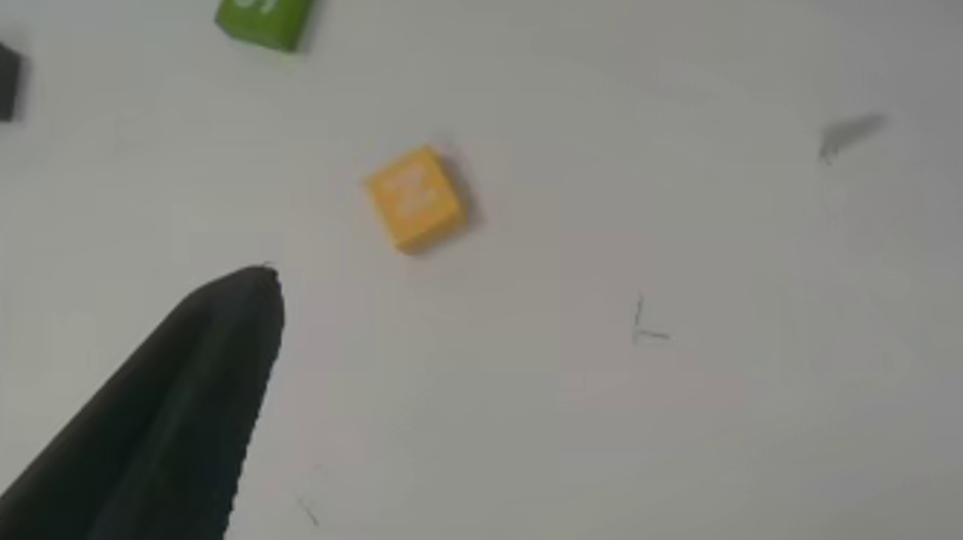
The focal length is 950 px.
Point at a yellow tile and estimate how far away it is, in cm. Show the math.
Location: (416, 193)
Edge pixels: (397, 162), (437, 239)
Apparent size = √((437 - 397)² + (239 - 162)²) = 87 px
Real size ≈ 3.3 cm
Depth = focal length · real size / apparent size = 950 · 3.3 / 87 = 36.0 cm
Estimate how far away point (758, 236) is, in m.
0.355
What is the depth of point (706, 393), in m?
0.351
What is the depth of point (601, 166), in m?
0.364
